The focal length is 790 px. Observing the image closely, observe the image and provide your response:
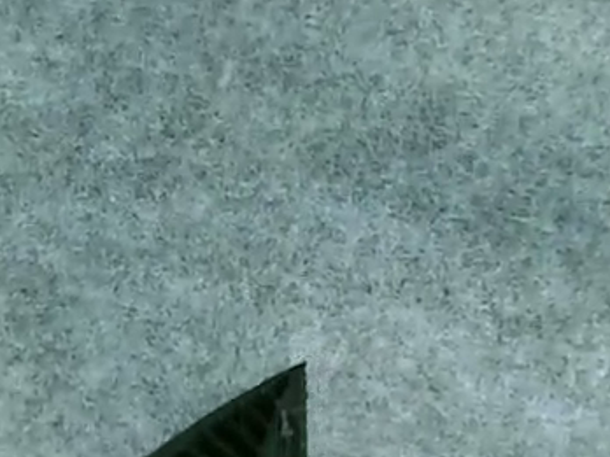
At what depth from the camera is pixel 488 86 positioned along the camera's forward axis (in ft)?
0.512

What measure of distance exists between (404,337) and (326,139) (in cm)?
4.4

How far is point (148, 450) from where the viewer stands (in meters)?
0.173

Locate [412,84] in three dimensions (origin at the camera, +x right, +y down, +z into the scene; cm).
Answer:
(2.2, -2.9, 16.0)

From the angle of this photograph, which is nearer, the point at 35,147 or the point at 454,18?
the point at 454,18

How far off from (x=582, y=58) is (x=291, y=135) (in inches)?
2.33

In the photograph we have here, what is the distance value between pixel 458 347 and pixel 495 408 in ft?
0.046

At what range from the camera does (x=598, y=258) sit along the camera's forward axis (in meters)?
0.151

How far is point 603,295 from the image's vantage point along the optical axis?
15.0cm

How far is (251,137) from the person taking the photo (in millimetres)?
168

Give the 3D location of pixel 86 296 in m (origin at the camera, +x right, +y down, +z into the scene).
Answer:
(-0.048, 0.015, 0.176)

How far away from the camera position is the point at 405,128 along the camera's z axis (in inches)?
6.30

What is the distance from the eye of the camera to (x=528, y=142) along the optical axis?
0.506 ft

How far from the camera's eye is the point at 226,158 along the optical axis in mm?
169

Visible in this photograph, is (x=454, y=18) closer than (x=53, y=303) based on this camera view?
Yes

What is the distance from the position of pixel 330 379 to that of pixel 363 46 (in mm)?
68

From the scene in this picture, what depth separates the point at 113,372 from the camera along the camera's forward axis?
0.175 metres

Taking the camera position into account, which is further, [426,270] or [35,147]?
[35,147]

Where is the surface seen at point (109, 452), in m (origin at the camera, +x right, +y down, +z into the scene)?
(-0.043, 0.050, 0.175)

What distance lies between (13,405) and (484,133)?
11.9cm

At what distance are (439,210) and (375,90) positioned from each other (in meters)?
0.028
